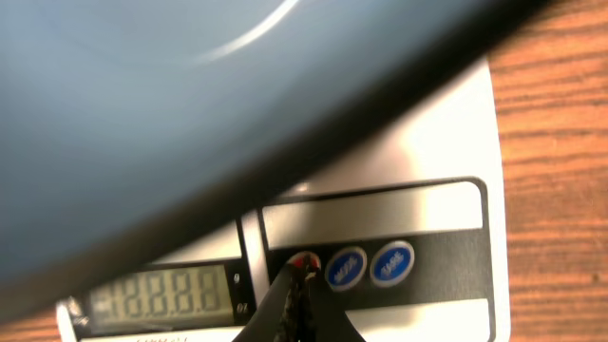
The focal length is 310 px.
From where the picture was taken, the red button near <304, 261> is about 9.6cm away.
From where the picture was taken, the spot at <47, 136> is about 11.4cm away.
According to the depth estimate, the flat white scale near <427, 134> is 9.1cm from the camera.
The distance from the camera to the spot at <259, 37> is 10.7cm.
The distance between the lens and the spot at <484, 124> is 8.9cm.
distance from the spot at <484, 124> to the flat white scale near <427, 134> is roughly 1.6cm
